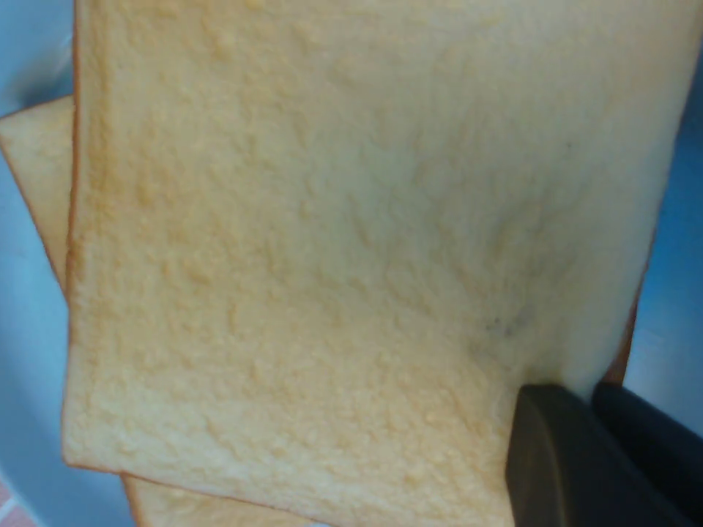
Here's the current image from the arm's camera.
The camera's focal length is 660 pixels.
**Question:** Point to the top toast slice. Write None for anything that's not in the picture.
**Answer:** (340, 256)

